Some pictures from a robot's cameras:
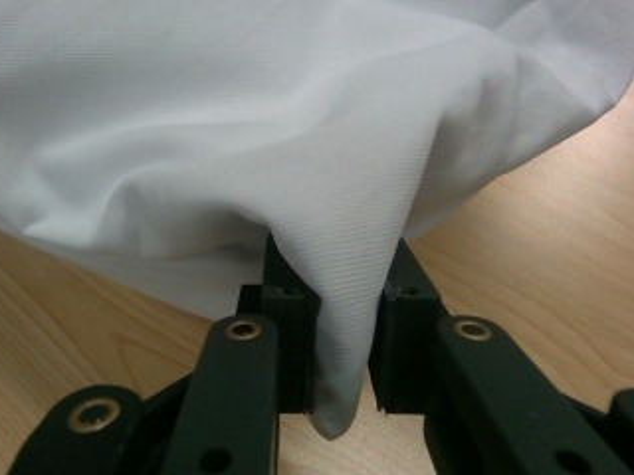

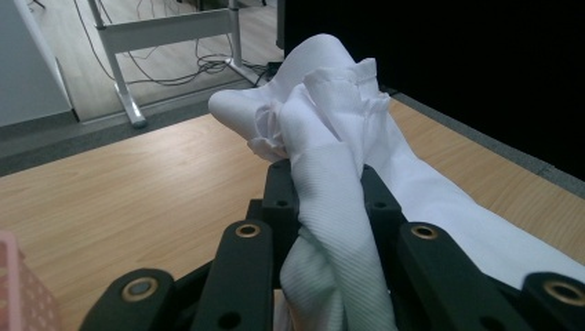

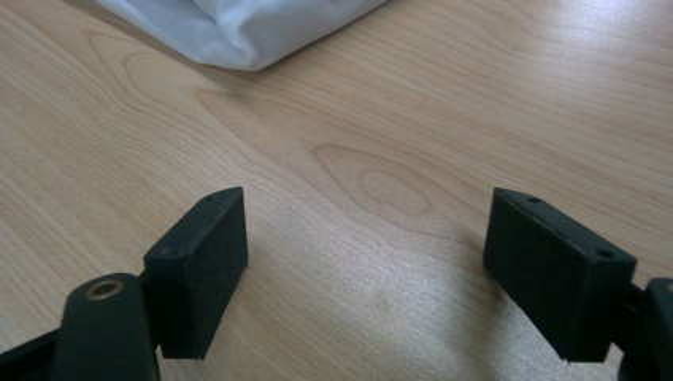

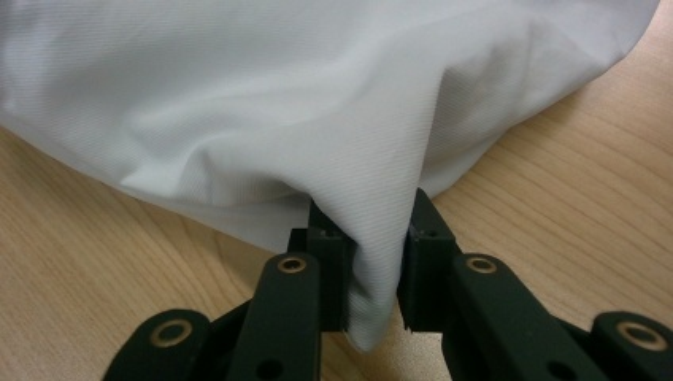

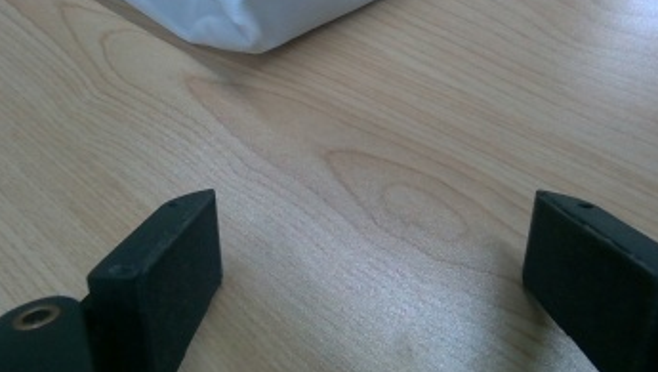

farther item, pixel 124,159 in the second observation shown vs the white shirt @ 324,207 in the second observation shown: pixel 124,159 in the second observation shown
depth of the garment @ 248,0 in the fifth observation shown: 4.8 inches
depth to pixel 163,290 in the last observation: 2.6 inches
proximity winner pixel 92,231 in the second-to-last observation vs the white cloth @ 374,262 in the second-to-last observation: the white cloth @ 374,262 in the second-to-last observation
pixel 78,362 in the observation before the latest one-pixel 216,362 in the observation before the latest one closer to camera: pixel 216,362 in the observation before the latest one
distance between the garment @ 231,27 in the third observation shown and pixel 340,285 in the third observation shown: 3.7 inches
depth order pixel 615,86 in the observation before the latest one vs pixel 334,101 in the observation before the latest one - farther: pixel 615,86 in the observation before the latest one
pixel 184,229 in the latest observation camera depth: 2.9 inches
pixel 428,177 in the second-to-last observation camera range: 4.2 inches
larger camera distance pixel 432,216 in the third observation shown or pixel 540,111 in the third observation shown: pixel 540,111 in the third observation shown
